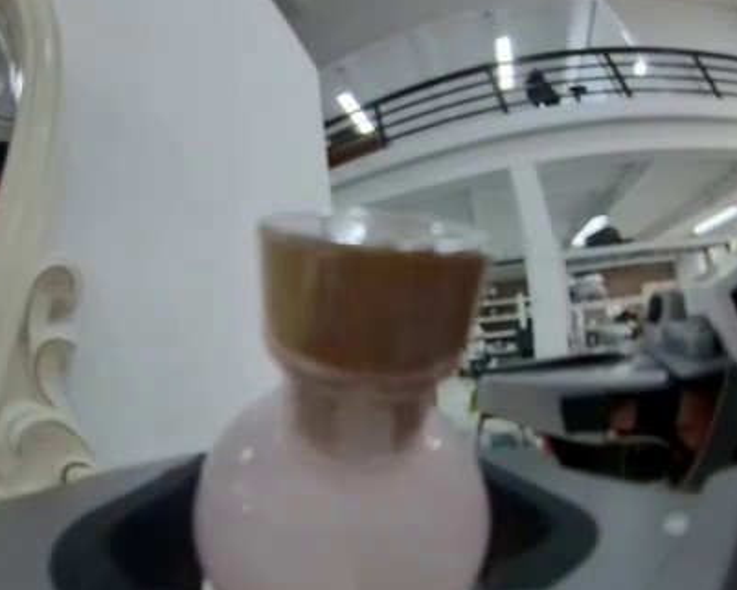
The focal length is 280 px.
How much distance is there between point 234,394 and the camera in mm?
347

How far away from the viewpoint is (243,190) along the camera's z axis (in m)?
0.430

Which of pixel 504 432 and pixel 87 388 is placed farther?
pixel 504 432

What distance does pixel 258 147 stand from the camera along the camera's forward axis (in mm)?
480

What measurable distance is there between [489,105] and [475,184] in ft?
3.085

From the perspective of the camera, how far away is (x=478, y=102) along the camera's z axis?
2525 millimetres

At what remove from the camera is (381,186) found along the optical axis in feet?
8.258

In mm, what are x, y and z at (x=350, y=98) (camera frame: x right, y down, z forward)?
(-229, -3346, 4245)

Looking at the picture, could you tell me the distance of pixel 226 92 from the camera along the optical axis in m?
0.409

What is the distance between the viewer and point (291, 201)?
1.843ft

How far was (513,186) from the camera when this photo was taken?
2081 mm

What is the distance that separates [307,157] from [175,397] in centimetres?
62.2

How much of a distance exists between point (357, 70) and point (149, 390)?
16.933ft

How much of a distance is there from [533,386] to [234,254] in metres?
0.405

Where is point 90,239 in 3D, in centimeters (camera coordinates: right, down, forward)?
(-27.6, -6.4, 20.0)

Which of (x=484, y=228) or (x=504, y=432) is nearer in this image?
(x=504, y=432)

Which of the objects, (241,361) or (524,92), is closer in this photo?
(241,361)
